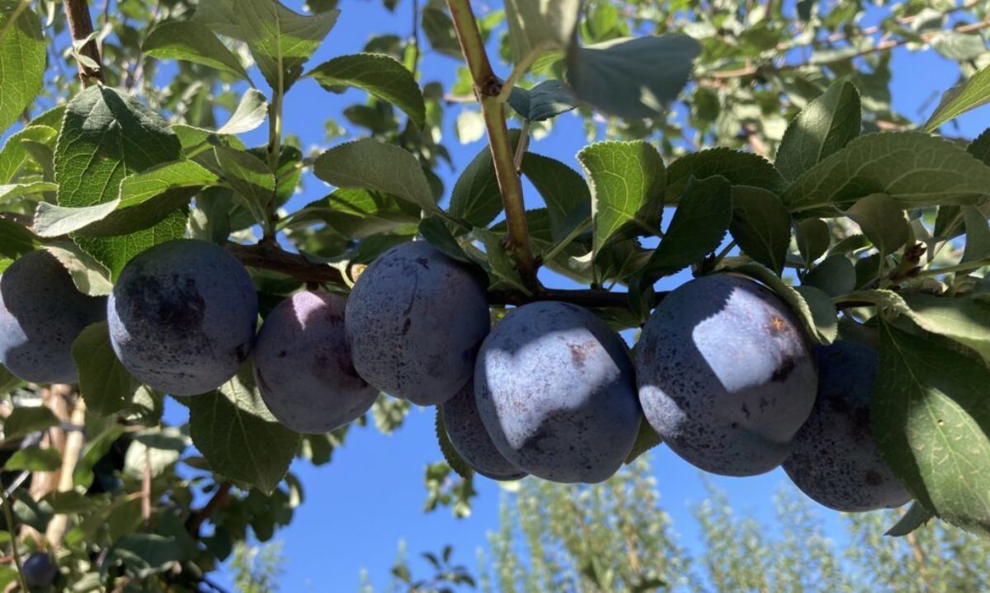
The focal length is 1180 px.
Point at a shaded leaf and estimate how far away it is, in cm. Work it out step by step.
Position in the image: (632, 73)
Opposite edges: (568, 83), (700, 52)
Span in pixels = sqrt((700 - 568)^2 + (83 - 52)^2) = 136 px
True span: about 2.8 cm
Depth = focal length * true span / span in pixels = 1180 * 2.8 / 136 = 24.3 cm
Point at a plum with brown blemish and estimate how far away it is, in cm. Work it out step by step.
Position in the image: (724, 375)
Opposite edges: (701, 278), (752, 474)
Span in pixels = sqrt((752 - 701)^2 + (474 - 278)^2) = 203 px
True span: about 4.8 cm
Depth = focal length * true span / span in pixels = 1180 * 4.8 / 203 = 27.9 cm
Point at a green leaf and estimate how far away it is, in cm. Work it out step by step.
Position in the image: (110, 159)
Opposite edges: (98, 87), (125, 262)
Span in pixels = sqrt((125 - 98)^2 + (262 - 87)^2) = 177 px
True span: about 5.0 cm
Depth = focal length * true span / span in pixels = 1180 * 5.0 / 177 = 33.3 cm
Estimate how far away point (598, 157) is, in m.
0.30
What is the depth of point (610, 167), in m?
0.30
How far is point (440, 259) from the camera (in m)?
0.32
